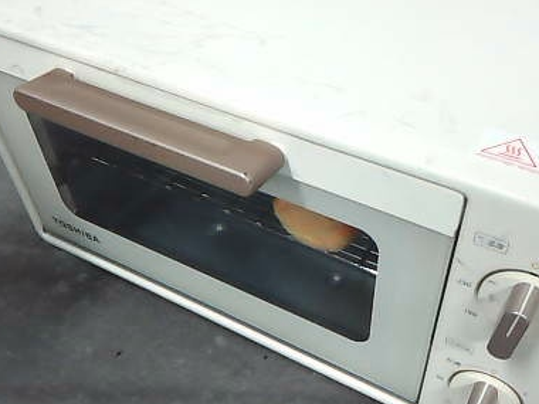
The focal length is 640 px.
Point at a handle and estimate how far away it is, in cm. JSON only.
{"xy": [233, 163], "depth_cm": 26.1}
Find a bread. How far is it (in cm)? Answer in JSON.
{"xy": [325, 234], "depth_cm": 33.2}
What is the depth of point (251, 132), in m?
0.27
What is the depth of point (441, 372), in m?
0.32
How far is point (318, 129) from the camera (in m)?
0.26
